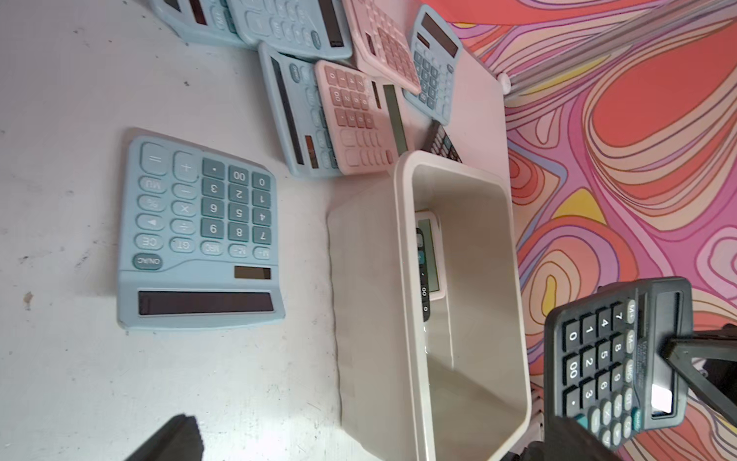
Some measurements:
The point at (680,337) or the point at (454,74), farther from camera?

the point at (454,74)

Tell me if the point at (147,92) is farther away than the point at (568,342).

yes

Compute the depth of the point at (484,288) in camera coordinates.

about 43.3 cm

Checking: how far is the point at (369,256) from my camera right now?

about 31.6 cm

